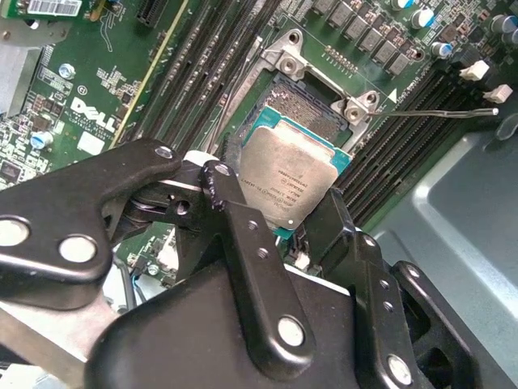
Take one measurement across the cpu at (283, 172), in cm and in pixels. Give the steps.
Actual size ≈ 4.3 cm
Endpoints: (242, 146), (322, 197)
Size in pixels = √((322 − 242)² + (197 − 146)²) = 95 px
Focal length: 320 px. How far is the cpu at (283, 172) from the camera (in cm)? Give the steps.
Depth = focal length × actual size / size in pixels = 320 × 4.3 / 95 = 14.5 cm
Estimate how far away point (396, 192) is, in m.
0.214
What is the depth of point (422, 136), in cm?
19.6
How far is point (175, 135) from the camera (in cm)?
19.2
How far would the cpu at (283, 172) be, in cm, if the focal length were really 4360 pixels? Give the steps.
Depth = focal length × actual size / size in pixels = 4360 × 4.3 / 95 = 197.3 cm
